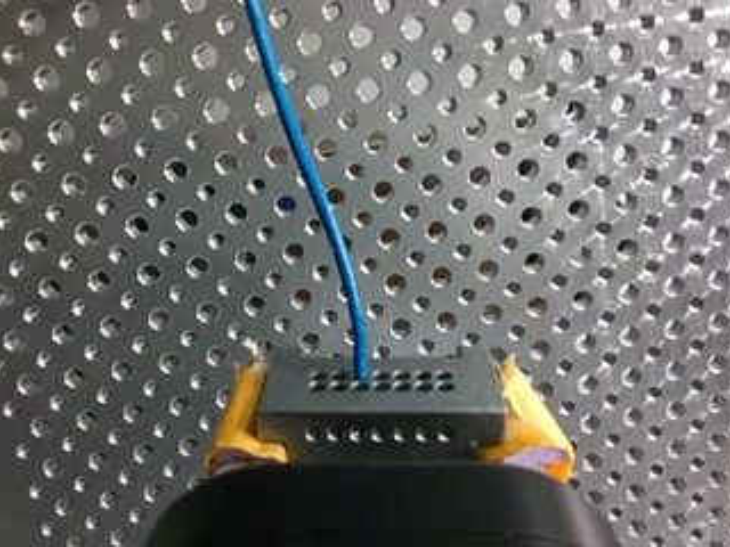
Prompt: Please identify which of the perforated counter at (623, 229) and the black connector at (382, 402) is nearest the camera.
Response: The black connector.

Prompt: Please identify which of the spot at pixel (400, 475) and the spot at pixel (587, 425) is nearest the camera.
Response: The spot at pixel (400, 475).

Prompt: Judging from the image, how far is the perforated counter at (623, 229) from the black connector at (382, 402)?
Response: ~8.1 in.

Prompt: From this vantage point, how far off is the spot at pixel (183, 402)?
Response: ~12.0 in.

